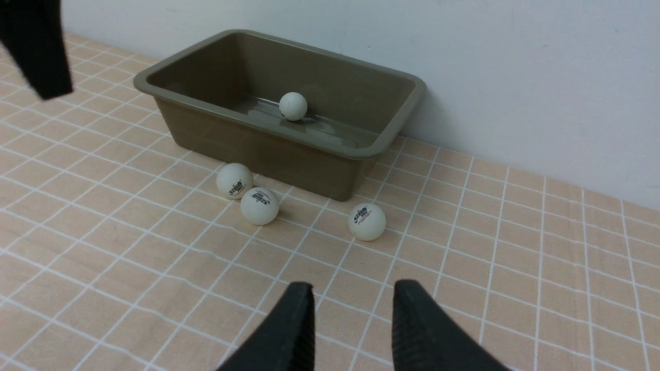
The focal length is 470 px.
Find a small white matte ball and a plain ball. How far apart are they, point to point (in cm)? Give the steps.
Small white matte ball: pixel (260, 202), depth ≈ 47.4 cm
Plain ball: pixel (292, 102), depth ≈ 65.1 cm
Gap in the image plane ≈ 13.7 cm
Depth gap = 65.1 - 47.4 = 17.7 cm
Straight-line distance = sqrt(gap in the image plane^2 + depth gap^2) = sqrt(13.7^2 + 17.7^2) = 22.4 cm
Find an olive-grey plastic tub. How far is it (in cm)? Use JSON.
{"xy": [218, 85], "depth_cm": 66.8}
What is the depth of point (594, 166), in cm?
60.7
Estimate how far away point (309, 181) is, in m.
0.537
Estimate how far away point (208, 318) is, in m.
0.403
